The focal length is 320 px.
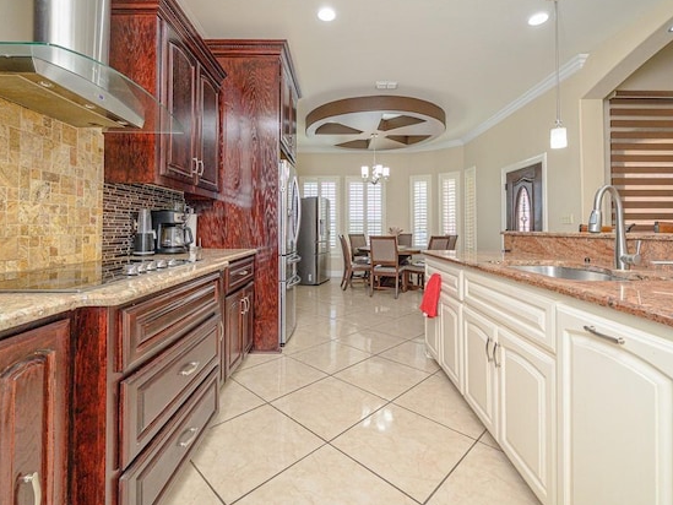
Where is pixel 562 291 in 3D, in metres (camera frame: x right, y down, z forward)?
(0.72, 0.12, 1.07)

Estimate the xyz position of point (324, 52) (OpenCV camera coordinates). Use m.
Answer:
(-0.14, -2.10, 3.37)

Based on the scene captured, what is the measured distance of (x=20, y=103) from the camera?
1244mm

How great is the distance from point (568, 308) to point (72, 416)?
1.48m

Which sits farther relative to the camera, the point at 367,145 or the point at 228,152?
the point at 367,145

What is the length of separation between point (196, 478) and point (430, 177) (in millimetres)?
6960

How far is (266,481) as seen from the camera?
4.38 ft

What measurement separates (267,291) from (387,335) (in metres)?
1.33

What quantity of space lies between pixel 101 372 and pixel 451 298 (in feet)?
6.01

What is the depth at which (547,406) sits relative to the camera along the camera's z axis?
3.75 ft

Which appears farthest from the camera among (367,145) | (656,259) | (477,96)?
(367,145)

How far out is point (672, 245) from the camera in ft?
4.86

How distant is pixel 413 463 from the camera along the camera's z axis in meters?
1.46

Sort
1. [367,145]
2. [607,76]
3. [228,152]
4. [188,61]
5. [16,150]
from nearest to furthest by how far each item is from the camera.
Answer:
[16,150] → [188,61] → [228,152] → [607,76] → [367,145]

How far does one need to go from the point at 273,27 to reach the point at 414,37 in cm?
134

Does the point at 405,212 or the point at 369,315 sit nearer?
the point at 369,315

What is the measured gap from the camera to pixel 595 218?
1.60 metres

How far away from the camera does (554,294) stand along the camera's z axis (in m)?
1.14

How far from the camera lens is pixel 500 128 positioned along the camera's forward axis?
5339mm

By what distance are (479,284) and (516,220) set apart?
393cm

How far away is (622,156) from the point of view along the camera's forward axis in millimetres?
3777

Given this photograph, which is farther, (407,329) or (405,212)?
(405,212)

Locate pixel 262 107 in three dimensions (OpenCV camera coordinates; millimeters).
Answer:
(-651, -1271, 2791)
